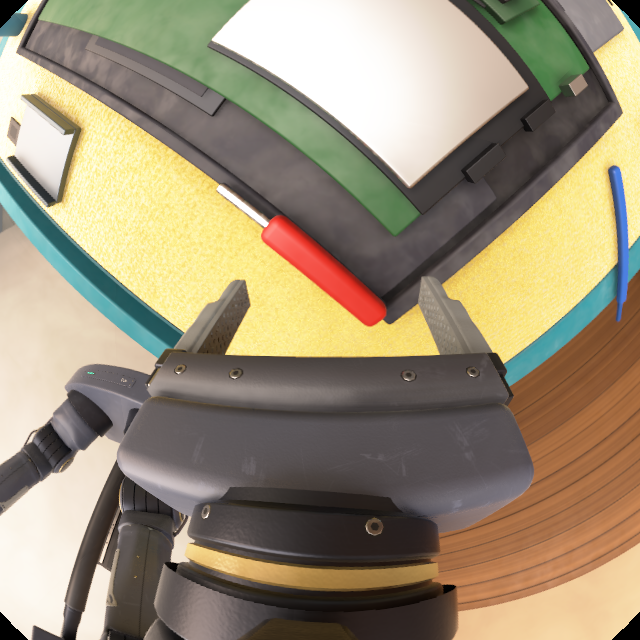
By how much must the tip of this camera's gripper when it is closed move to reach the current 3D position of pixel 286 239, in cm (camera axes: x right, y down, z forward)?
(-3.4, -4.3, 2.9)

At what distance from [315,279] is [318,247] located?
2.6 cm

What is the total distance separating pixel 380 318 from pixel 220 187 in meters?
0.17

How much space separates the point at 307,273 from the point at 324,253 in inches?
0.83

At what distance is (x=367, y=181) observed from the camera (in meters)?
0.18

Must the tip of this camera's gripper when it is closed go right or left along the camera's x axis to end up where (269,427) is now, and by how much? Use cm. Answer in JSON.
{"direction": "left", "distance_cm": 2.0}

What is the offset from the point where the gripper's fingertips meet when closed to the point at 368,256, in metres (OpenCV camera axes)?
(0.035, -0.038, 0.061)

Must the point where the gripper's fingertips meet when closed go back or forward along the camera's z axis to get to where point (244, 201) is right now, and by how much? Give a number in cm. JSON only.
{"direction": "forward", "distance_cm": 2.0}

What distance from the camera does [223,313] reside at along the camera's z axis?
13.1 cm

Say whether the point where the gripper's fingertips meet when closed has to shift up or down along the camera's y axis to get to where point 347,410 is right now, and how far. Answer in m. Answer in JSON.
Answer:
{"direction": "down", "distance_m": 0.042}

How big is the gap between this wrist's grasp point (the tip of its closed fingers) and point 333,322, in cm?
14.7

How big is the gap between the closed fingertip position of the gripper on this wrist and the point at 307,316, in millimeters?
146

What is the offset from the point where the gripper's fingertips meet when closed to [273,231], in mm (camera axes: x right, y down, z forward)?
(-43, -48, 26)

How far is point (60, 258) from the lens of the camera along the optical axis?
0.28 meters

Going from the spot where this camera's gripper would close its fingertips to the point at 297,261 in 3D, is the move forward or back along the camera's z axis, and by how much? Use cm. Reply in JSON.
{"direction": "forward", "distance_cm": 3.9}

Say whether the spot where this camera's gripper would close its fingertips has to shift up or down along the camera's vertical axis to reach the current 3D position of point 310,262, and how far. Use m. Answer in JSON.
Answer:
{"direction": "up", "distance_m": 0.026}

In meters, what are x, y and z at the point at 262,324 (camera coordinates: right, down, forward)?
(-0.071, 0.006, 0.318)

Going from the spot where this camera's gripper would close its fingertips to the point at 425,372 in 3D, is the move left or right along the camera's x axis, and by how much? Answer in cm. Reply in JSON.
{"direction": "right", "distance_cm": 2.2}

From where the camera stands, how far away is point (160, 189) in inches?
8.81

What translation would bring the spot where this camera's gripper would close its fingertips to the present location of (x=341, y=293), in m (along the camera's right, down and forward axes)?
(0.010, -0.003, 0.052)
